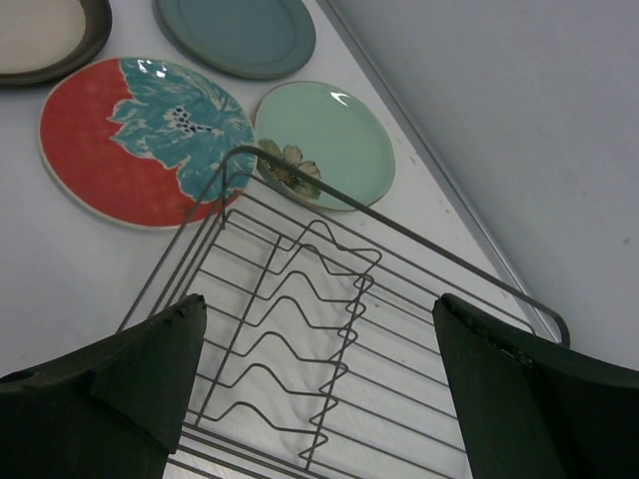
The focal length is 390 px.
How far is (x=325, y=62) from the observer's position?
1.896 feet

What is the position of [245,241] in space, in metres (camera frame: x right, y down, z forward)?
(-0.086, -0.001, 0.425)

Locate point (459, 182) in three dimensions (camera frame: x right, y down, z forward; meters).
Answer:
(0.215, -0.096, 0.622)

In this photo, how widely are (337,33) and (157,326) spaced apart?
63.9cm

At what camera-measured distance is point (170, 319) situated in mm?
117

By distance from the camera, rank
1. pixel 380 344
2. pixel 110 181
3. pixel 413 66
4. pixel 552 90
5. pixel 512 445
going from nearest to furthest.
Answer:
pixel 512 445
pixel 110 181
pixel 380 344
pixel 552 90
pixel 413 66

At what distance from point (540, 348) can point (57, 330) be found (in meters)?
0.372

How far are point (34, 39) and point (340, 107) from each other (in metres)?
0.359

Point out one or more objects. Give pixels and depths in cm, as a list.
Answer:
- dish rack (329,249): 46.6 cm
- mint plate (339,140): 52.7 cm

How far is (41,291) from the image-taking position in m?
0.337

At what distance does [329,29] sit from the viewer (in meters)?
0.608

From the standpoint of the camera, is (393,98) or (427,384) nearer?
(427,384)

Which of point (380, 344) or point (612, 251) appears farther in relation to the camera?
point (612, 251)

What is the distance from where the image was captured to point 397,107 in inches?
24.68

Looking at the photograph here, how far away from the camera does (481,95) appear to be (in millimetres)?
561

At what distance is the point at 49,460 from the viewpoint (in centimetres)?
6.5

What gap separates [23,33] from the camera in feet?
1.349

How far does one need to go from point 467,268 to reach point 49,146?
498 millimetres
